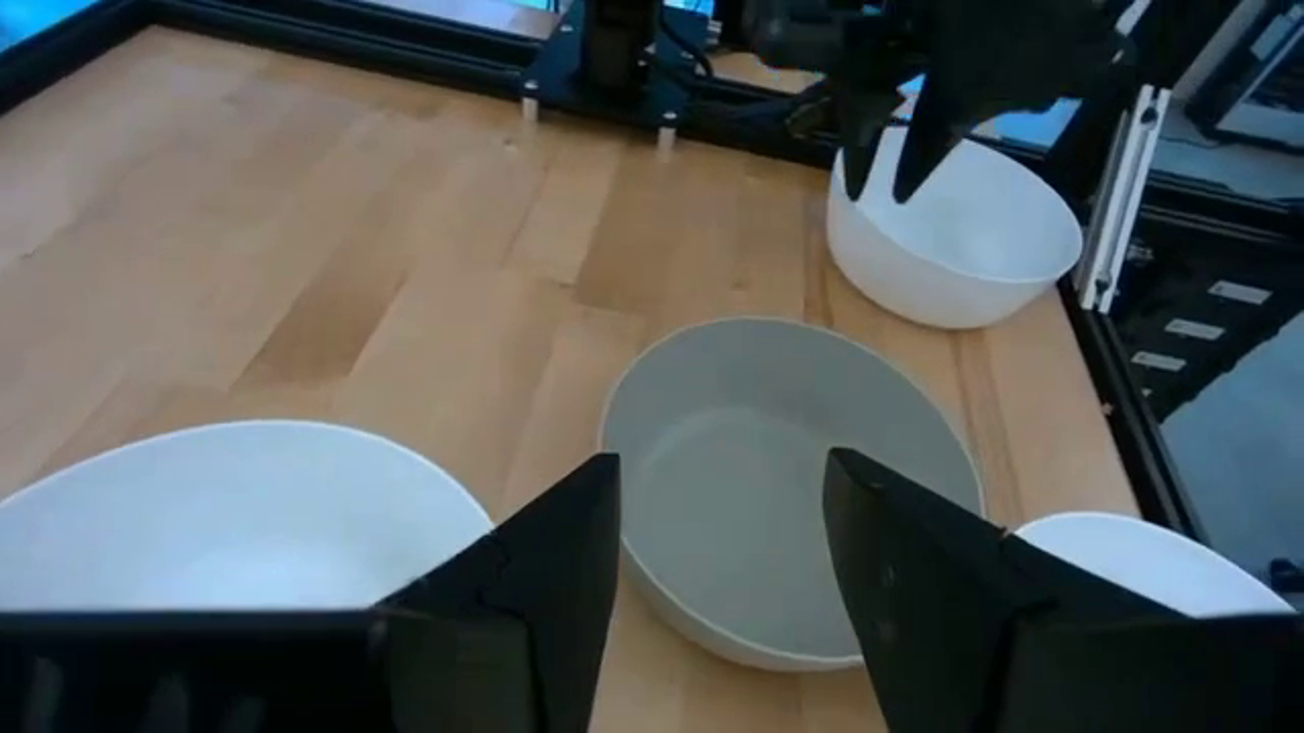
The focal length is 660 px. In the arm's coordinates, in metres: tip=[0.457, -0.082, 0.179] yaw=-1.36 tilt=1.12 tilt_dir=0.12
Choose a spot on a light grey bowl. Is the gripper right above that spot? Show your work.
Light grey bowl: pixel (754, 393)
Where the gripper would land: below the picture
Offset right in the picture: about 0.066 m
Offset up in the picture: about 0.161 m
Picture right, in the arm's axes = (cos(yaw), sin(yaw)) = (cos(-1.36), sin(-1.36)) = (0.209, -0.978)
Picture up, in the arm's axes = (-sin(yaw), cos(yaw)) = (0.978, 0.209)
Move = offset right * picture right + offset up * picture up = 0.066 * (0.209, -0.978) + 0.161 * (0.978, 0.209) = (0.171, -0.031) m
New position = tip + move = (0.457, -0.082) + (0.171, -0.031) = (0.628, -0.113) m
Length of the move = sqrt(0.171^2 + (-0.031)^2) = 0.174 m
Lined up (within 0.02 m)? 0.174 >= 0.02, so no
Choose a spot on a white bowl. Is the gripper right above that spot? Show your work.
White bowl: pixel (981, 245)
Where the gripper would land: below the picture
Offset right in the picture: about 0.245 m
Offset up in the picture: about 0.320 m
Picture right, in the arm's axes = (cos(yaw), sin(yaw)) = (cos(-1.36), sin(-1.36)) = (0.209, -0.978)
Picture up, in the arm's axes = (-sin(yaw), cos(yaw)) = (0.978, 0.209)
Move = offset right * picture right + offset up * picture up = 0.245 * (0.209, -0.978) + 0.320 * (0.978, 0.209) = (0.364, -0.173) m
New position = tip + move = (0.457, -0.082) + (0.364, -0.173) = (0.821, -0.255) m
Length of the move = sqrt(0.364^2 + (-0.173)^2) = 0.403 m
Lined up (within 0.02 m)? 0.403 >= 0.02, so no
